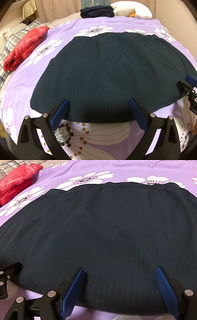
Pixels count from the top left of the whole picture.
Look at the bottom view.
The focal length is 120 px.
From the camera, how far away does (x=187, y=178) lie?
1.285 ft

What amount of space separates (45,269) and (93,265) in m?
0.07

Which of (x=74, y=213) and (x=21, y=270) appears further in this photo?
(x=74, y=213)

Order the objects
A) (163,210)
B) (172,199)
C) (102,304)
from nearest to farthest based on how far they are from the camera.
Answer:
(102,304) → (163,210) → (172,199)

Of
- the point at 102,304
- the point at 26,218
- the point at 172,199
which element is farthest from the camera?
the point at 26,218

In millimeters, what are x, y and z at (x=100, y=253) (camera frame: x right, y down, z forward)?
(3, 17, 145)

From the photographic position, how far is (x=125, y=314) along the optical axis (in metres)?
0.11

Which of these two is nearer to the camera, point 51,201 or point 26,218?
point 26,218

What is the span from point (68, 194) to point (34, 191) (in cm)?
38.9

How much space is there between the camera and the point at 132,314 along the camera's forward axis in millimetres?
111

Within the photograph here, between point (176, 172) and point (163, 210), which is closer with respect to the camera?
point (163, 210)

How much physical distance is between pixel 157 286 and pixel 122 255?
0.172 ft

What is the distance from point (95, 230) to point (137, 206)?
9.1 centimetres

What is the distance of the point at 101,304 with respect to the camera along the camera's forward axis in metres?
0.11

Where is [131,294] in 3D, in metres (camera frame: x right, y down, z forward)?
(0.029, 0.052, 0.104)

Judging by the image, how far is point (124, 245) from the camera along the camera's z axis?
0.15 m

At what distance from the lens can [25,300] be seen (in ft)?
0.24

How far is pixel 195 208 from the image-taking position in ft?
0.56

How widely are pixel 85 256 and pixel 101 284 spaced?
0.136 ft

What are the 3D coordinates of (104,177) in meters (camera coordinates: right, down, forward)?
(0.019, -0.273, 0.485)

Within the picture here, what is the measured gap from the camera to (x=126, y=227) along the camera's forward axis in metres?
0.17

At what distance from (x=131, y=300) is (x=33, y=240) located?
7.17 inches

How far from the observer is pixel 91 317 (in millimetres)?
117
